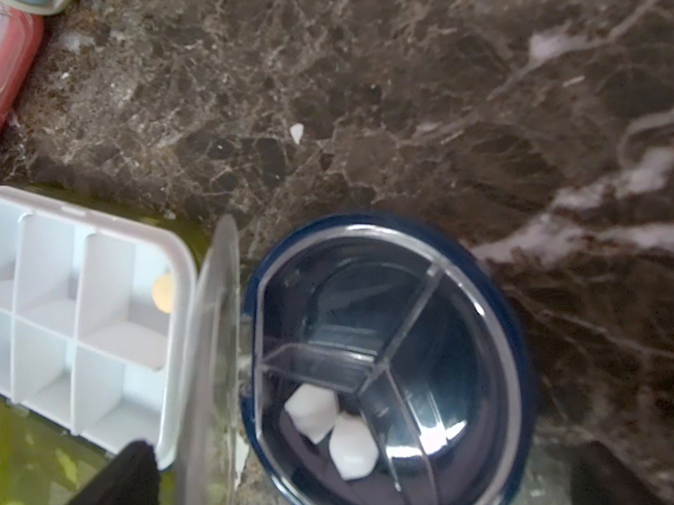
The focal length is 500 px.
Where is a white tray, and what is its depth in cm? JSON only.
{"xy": [76, 345], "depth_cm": 14.5}
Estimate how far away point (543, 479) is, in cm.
11.7
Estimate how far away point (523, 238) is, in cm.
11.6
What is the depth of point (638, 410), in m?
0.108
